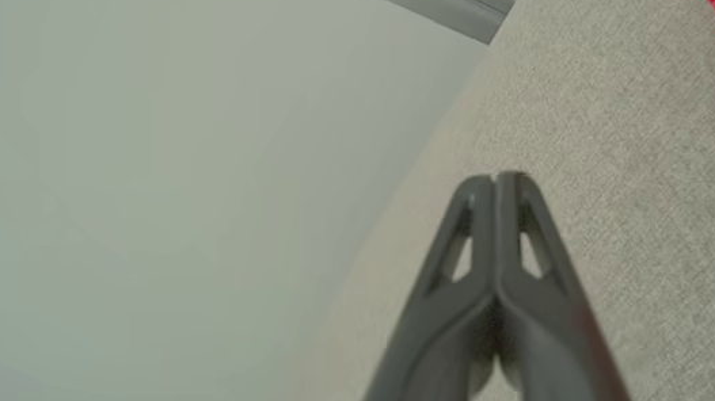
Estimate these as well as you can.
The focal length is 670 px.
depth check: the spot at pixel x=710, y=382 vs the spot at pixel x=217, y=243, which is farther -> The spot at pixel x=217, y=243 is farther.
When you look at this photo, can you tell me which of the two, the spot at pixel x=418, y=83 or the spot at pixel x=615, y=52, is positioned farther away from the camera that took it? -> Farther: the spot at pixel x=418, y=83
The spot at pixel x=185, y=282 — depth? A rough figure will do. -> The camera is 103 cm from the spot at pixel x=185, y=282.
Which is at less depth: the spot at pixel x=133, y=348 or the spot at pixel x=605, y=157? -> The spot at pixel x=605, y=157 is closest.
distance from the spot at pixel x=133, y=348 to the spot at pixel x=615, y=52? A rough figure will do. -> I get 100 cm.
